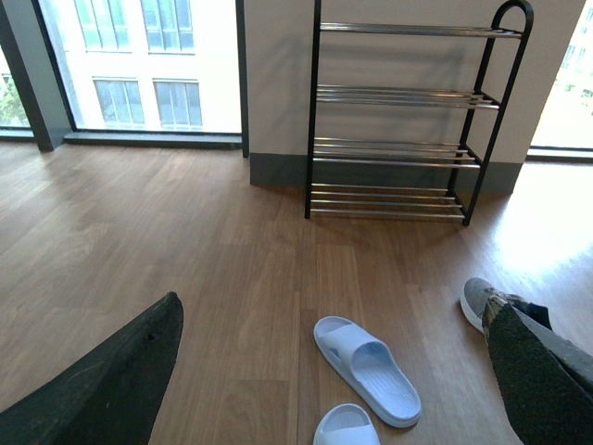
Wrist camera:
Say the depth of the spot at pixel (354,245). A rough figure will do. approx. 101 cm
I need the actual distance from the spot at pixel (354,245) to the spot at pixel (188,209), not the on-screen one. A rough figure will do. approx. 53 cm
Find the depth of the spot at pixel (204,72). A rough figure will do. approx. 182 cm
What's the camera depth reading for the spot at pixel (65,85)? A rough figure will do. approx. 168 cm
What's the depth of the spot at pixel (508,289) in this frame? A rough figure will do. approx. 87 cm
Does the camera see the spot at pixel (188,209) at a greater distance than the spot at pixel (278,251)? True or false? true
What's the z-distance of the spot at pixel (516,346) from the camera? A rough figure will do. approx. 8 cm
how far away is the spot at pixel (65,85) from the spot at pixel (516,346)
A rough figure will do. approx. 206 cm
